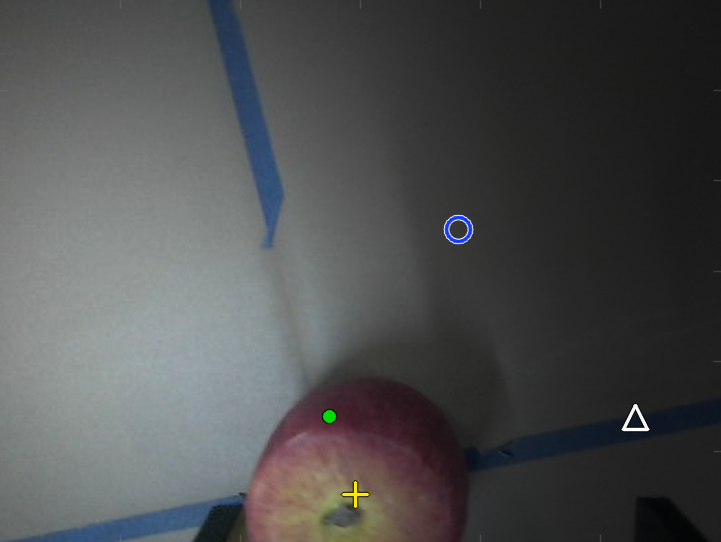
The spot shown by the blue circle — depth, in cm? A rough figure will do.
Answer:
About 24 cm from the camera.
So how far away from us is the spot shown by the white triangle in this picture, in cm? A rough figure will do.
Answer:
It's about 24 cm away.
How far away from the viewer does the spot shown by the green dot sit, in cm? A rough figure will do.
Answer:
Estimated at 20 cm.
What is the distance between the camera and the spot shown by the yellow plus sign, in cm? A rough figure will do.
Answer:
It's about 19 cm away.
